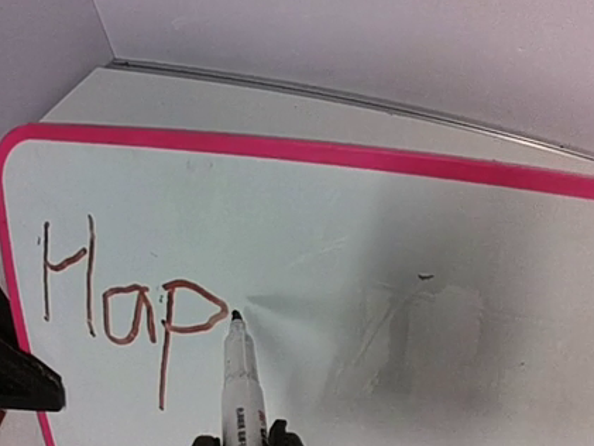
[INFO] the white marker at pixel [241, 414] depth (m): 0.097
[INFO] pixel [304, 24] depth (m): 0.576
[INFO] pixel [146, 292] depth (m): 0.166
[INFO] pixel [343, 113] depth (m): 0.565
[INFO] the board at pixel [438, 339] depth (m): 0.144
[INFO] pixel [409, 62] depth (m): 0.548
